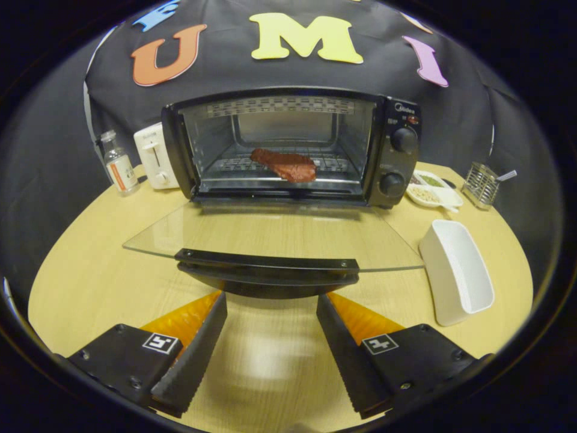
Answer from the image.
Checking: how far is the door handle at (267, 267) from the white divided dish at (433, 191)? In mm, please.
Approximately 398 mm.

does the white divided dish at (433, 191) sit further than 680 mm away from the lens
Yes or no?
No.

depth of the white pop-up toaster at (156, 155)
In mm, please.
I'd say 299 mm.

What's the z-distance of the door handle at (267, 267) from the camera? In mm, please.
Depth: 112 mm.

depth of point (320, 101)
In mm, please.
Point (320, 101) sits about 251 mm away.

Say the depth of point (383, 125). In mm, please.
About 197 mm.

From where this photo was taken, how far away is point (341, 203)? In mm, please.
The depth is 275 mm.

